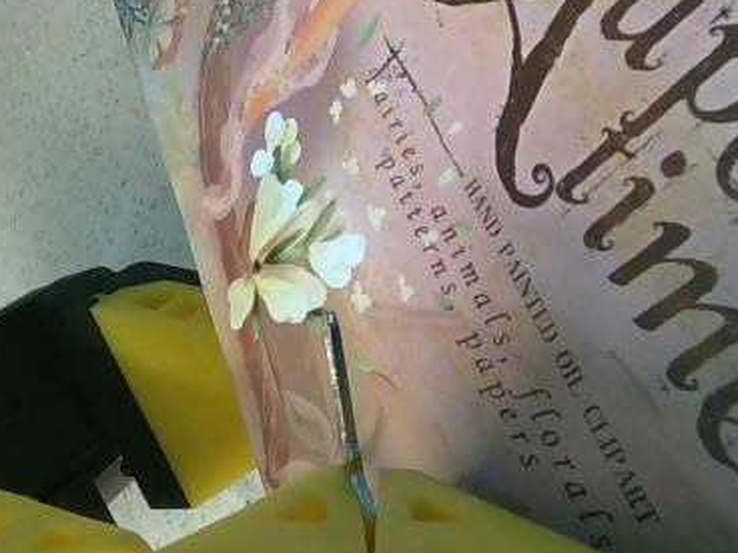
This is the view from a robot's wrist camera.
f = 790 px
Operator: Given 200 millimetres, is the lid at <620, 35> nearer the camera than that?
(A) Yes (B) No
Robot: (A) Yes
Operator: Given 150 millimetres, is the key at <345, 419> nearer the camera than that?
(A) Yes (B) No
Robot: (A) Yes
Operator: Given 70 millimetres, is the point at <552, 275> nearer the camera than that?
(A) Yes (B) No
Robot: (B) No
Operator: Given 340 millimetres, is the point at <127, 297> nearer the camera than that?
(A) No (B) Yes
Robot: (B) Yes
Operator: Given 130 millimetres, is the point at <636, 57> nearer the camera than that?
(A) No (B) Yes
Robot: (B) Yes
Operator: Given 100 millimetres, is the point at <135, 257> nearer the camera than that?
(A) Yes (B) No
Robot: (B) No
